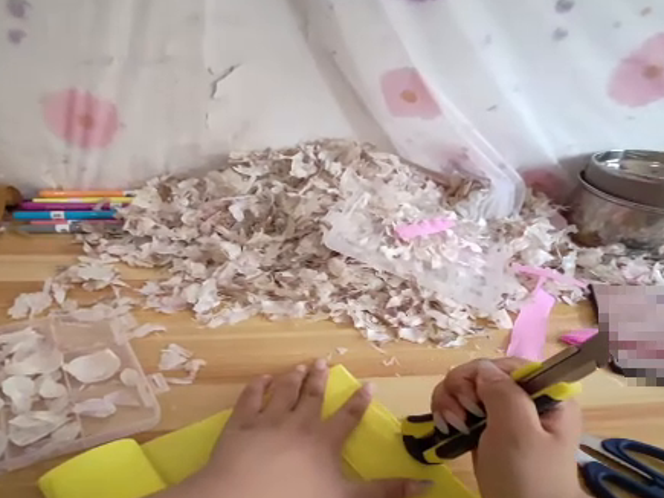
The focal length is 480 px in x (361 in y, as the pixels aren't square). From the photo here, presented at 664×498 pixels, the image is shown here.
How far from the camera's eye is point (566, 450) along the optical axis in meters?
0.229

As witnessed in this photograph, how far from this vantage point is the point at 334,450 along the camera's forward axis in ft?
0.893

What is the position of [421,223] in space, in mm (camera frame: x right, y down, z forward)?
(92, -32, 508)

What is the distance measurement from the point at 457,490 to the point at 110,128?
543 millimetres

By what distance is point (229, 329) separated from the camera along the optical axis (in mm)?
401

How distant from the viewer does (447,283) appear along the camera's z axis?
0.472 meters

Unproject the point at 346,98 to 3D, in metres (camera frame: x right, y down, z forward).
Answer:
(0.015, -0.209, 0.549)

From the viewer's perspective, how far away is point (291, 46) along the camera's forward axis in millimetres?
507

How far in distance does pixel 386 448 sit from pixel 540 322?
0.244 m

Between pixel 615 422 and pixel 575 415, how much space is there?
0.557ft

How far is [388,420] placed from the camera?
325 millimetres

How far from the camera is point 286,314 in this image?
0.426 metres

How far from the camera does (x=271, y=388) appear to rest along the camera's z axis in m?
0.309

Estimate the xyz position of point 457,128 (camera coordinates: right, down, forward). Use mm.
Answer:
(134, -166, 549)

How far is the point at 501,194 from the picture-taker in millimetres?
595

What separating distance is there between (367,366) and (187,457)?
0.534ft

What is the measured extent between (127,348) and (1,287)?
17.0cm
